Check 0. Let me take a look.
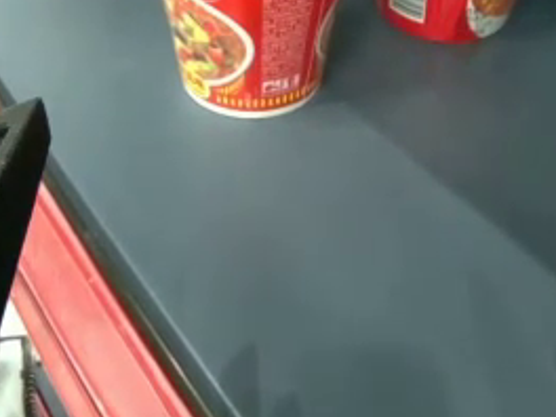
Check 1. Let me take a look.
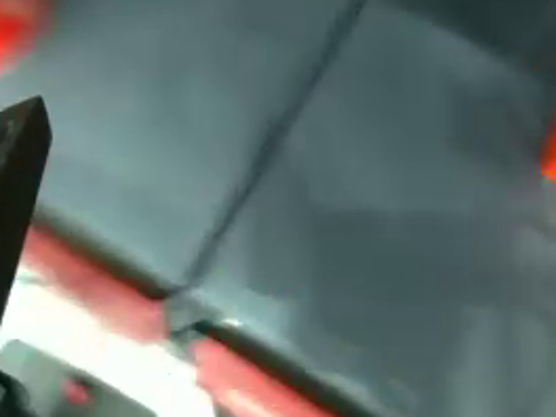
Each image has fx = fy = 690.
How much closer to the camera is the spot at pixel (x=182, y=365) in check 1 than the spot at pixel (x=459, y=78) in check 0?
9.6 cm
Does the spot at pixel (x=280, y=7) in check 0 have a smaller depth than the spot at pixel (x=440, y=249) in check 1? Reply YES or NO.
NO
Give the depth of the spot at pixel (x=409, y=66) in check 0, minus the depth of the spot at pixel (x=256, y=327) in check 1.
11.3 cm
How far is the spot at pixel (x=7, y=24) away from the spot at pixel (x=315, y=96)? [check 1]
10.9 cm
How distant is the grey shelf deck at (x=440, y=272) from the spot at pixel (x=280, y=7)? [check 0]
11.8 cm
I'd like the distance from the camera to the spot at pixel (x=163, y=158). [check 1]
23.7 cm
